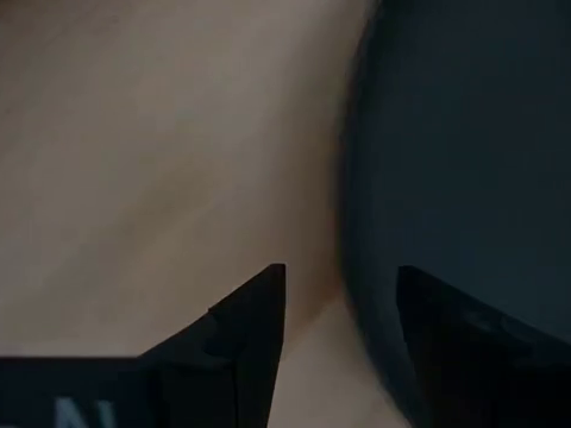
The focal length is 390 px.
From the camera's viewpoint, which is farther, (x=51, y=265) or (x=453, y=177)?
(x=453, y=177)

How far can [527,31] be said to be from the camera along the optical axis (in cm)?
14.7

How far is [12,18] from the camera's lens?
4.28 inches

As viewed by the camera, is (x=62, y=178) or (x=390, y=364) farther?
(x=390, y=364)

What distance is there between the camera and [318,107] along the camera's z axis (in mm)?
137

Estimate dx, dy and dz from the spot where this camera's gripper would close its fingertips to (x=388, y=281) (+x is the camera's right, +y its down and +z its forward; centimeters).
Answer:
(2.1, 0.5, 3.4)

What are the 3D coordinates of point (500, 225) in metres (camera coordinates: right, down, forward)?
(0.087, 0.005, 0.151)

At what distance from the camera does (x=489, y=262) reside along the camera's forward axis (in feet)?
0.494

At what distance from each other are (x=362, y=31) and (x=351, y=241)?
0.254 feet

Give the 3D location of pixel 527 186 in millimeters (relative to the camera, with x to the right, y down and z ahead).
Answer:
(100, -12, 152)

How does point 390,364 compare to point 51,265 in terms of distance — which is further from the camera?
point 390,364

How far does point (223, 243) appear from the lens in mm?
130

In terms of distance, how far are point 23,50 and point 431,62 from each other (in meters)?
0.131

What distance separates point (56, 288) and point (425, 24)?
0.153 m

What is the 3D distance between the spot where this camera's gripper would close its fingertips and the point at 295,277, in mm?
33

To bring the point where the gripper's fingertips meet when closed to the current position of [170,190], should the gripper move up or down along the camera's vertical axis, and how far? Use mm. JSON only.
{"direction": "up", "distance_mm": 27}

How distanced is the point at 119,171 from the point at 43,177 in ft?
0.065

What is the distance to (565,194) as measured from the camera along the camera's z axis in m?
0.155

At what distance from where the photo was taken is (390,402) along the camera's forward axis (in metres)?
0.155

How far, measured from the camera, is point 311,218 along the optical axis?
0.455 feet

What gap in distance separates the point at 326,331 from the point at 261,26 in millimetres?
111

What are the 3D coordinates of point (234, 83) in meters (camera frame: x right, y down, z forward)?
(-0.016, -0.043, 0.129)

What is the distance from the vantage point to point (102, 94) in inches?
4.59

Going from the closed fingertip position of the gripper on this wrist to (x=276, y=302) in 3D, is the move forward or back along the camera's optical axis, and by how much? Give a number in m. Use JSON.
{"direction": "back", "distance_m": 0.021}

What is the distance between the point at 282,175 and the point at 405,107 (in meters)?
0.053
